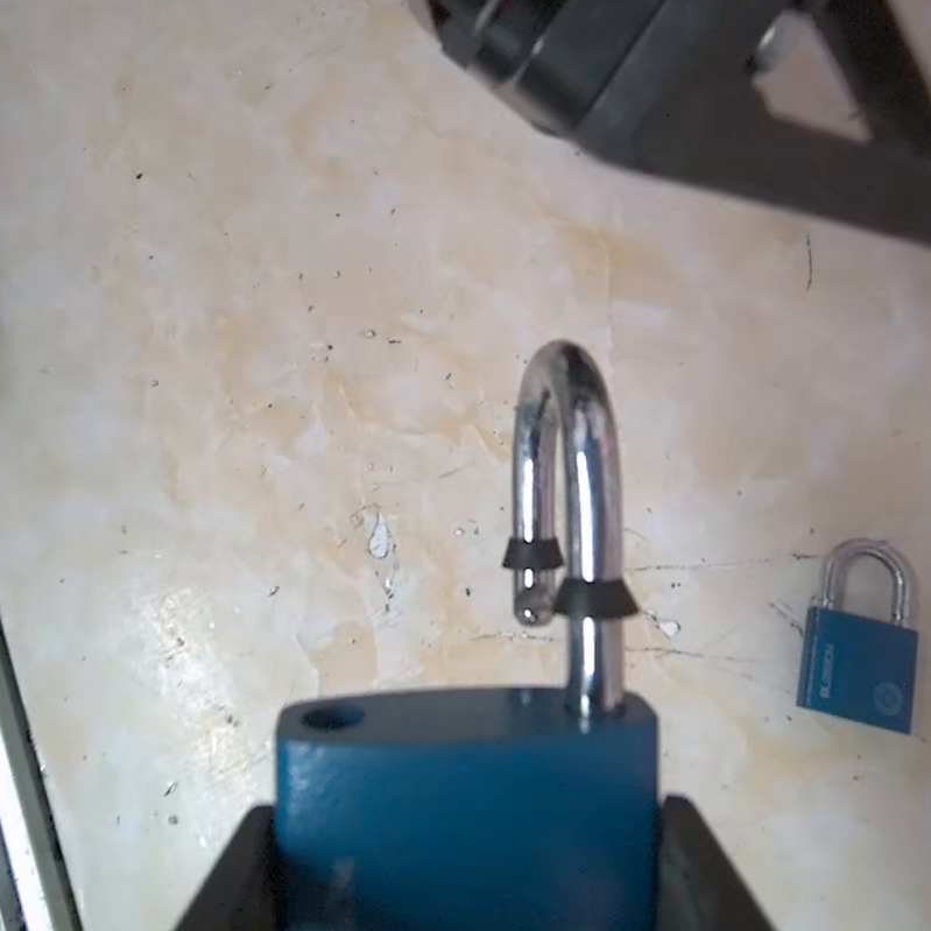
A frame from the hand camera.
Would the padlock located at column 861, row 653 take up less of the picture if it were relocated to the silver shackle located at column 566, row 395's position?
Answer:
no
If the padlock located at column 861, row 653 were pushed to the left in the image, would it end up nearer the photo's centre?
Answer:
yes
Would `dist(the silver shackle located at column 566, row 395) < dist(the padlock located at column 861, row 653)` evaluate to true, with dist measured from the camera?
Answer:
yes
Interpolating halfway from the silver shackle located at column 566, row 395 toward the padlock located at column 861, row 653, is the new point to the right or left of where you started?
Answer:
right
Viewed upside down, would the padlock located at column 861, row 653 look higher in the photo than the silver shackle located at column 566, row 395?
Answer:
yes
